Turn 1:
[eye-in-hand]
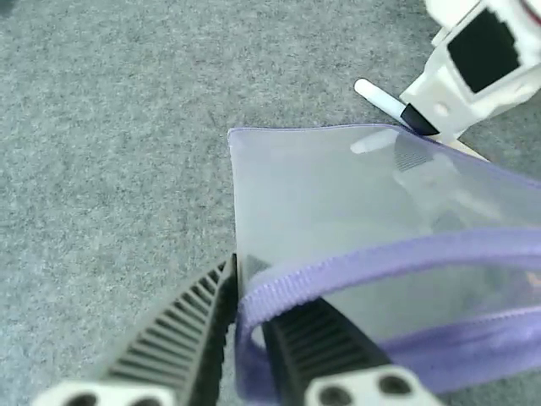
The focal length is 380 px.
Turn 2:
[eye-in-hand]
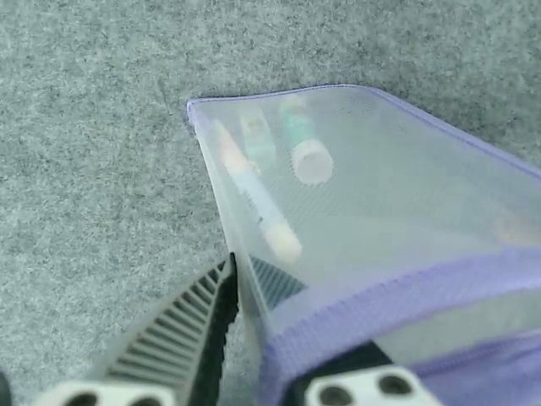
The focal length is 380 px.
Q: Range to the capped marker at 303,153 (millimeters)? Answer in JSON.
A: {"answer_mm": 236}
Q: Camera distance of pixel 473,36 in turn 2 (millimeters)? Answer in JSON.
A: {"answer_mm": 273}
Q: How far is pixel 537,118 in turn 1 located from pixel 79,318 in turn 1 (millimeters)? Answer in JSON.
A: {"answer_mm": 363}
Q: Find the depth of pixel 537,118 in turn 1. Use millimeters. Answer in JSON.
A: {"answer_mm": 284}
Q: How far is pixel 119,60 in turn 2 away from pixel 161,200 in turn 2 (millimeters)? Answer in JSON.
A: {"answer_mm": 96}
